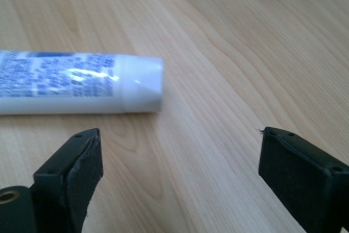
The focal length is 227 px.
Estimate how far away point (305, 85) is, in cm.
20.2
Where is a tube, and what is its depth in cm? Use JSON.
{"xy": [53, 79], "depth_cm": 14.0}
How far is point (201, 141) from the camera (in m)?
0.17
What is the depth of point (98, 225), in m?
0.14
